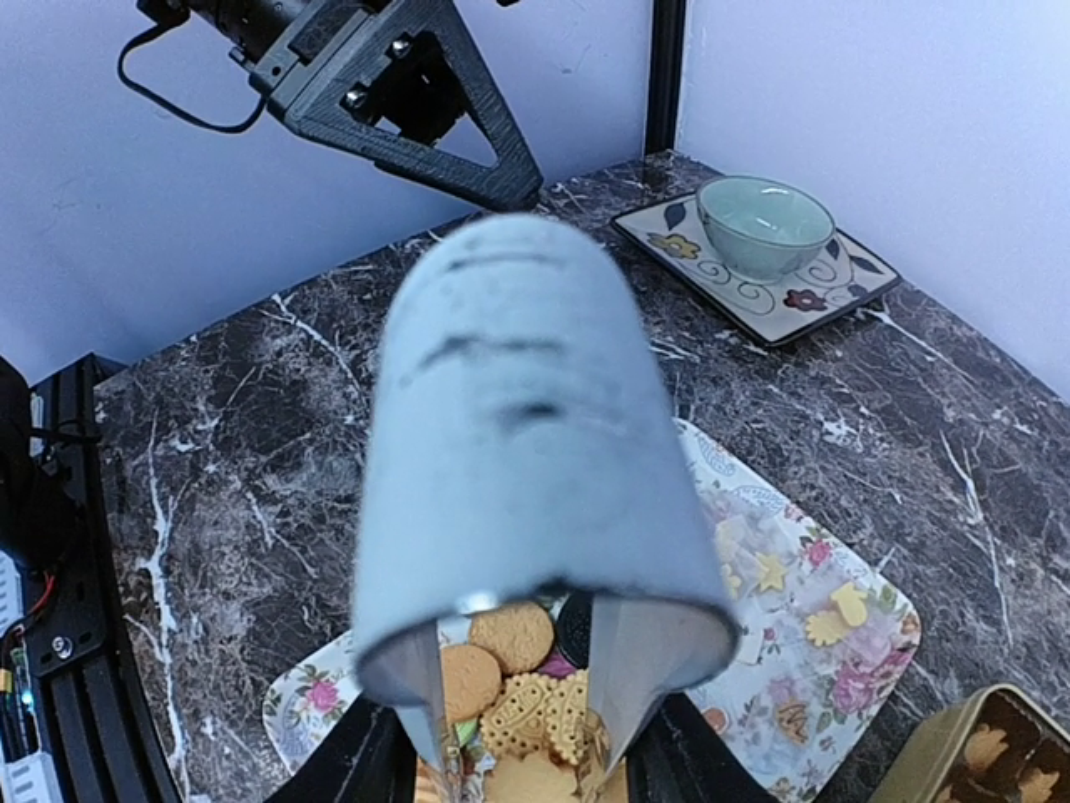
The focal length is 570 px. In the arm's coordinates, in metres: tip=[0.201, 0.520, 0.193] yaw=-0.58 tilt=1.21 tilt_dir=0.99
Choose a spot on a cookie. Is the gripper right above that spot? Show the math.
Cookie: at (470, 668)
Going straight down, the gripper lands at: (526, 781)
Error right in the image ≈ -0.026 m
Error up in the image ≈ 0.055 m
Image right, in the arm's axes = (cos(yaw), sin(yaw)) = (cos(-0.58), sin(-0.58)) = (0.836, -0.548)
Image up, in the arm's axes = (-sin(yaw), cos(yaw)) = (0.548, 0.836)
Move = error right × image right + error up × image up = -0.026 × (0.836, -0.548) + 0.055 × (0.548, 0.836) = (0.008, 0.060) m
Goal = tip + move = (0.201, 0.520) + (0.008, 0.060) = (0.209, 0.580) m
Length of the move = √(0.008² + 0.060²) = 0.061 m
Lined up (within 0.02 m)? 0.061 ≥ 0.02, so no
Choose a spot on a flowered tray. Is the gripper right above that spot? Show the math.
Flowered tray: at (830, 631)
Going straight down, the gripper lands at: (526, 781)
Error right in the image ≈ 0.162 m
Error up in the image ≈ 0.062 m
Image right, in the arm's axes = (cos(yaw), sin(yaw)) = (cos(-0.58), sin(-0.58)) = (0.836, -0.548)
Image up, in the arm's axes = (-sin(yaw), cos(yaw)) = (0.548, 0.836)
Move = error right × image right + error up × image up = 0.162 × (0.836, -0.548) + 0.062 × (0.548, 0.836) = (0.169, -0.037) m
Goal = tip + move = (0.201, 0.520) + (0.169, -0.037) = (0.370, 0.483) m
Length of the move = √(0.169² + (-0.037)²) = 0.173 m
Lined up (within 0.02 m)? 0.173 ≥ 0.02, so no
